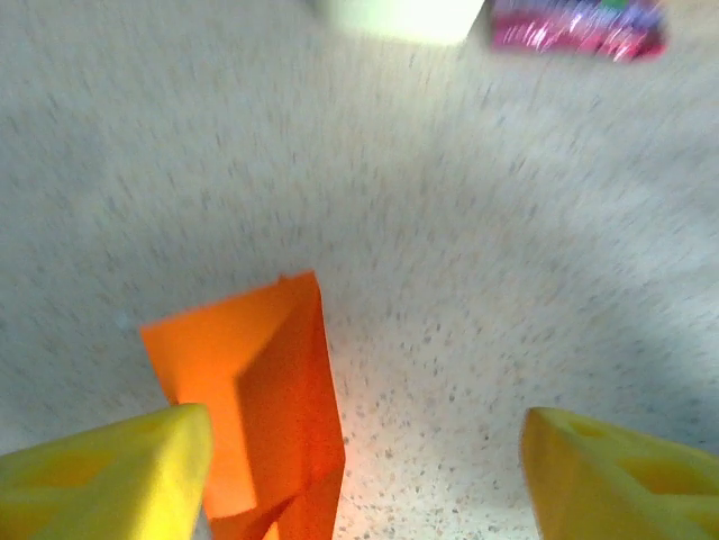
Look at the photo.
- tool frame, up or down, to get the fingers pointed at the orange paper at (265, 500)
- down
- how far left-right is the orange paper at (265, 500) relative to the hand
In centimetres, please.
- 4.6 cm to the left
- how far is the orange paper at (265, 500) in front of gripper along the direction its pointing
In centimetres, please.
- 6.2 cm
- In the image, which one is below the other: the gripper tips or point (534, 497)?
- point (534, 497)
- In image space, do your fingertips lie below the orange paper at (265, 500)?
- no
